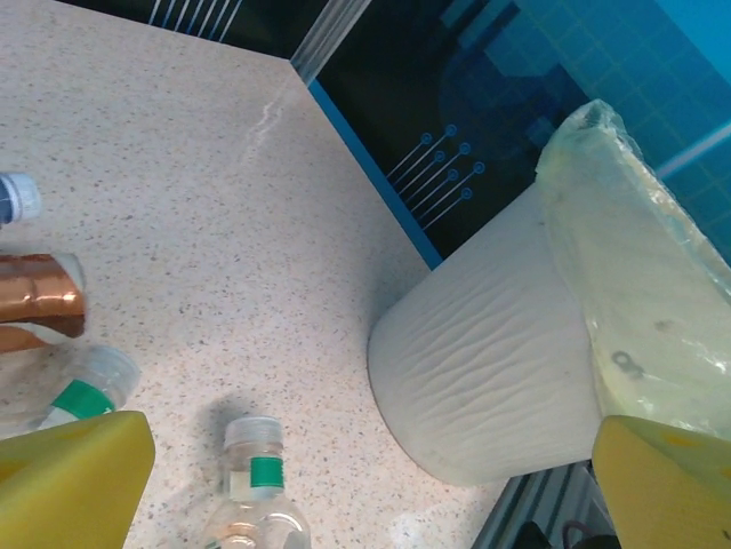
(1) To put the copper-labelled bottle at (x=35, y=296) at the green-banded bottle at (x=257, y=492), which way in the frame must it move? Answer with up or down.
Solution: down
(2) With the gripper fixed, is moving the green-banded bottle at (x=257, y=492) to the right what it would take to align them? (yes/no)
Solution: yes
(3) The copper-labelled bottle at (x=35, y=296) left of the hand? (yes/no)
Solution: yes
